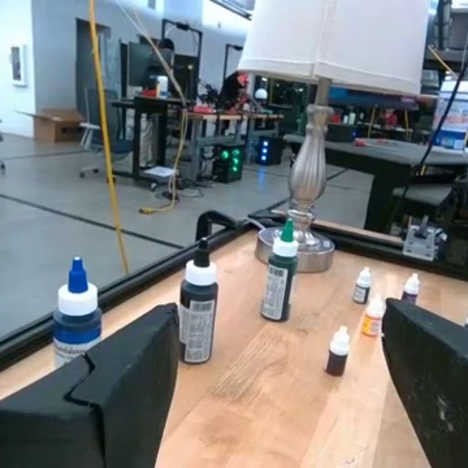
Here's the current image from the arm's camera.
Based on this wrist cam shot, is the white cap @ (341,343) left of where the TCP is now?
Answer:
no
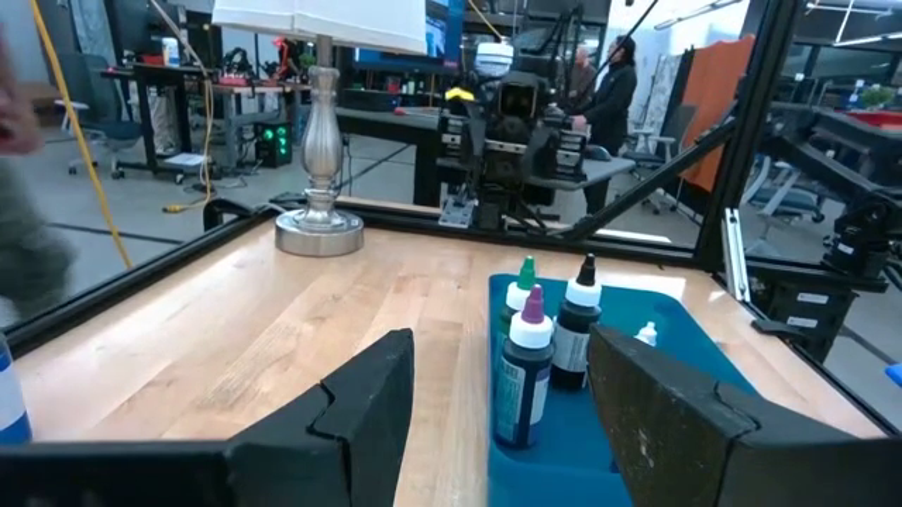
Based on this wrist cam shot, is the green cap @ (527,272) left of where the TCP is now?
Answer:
no
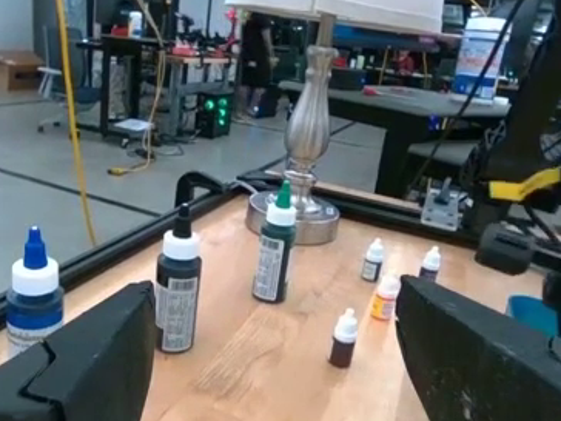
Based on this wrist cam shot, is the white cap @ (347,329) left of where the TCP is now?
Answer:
no
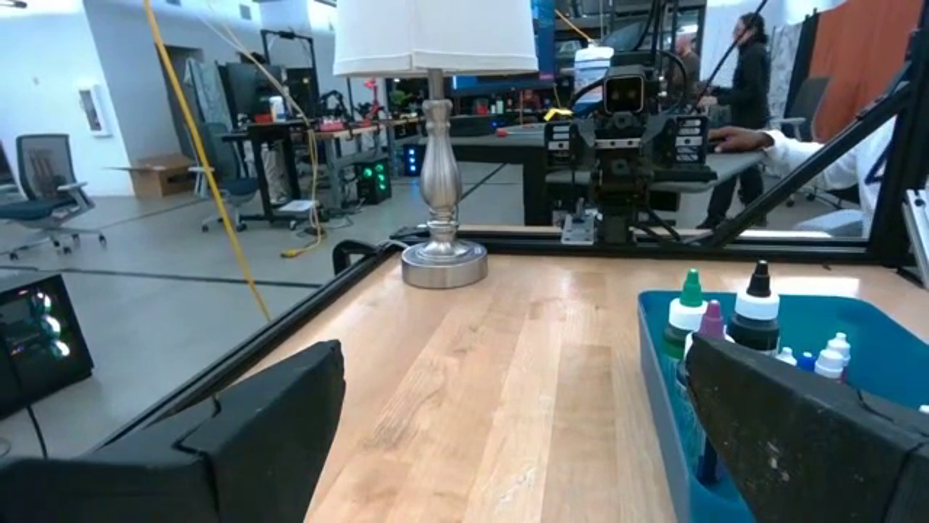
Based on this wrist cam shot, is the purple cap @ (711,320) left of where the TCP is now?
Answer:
no
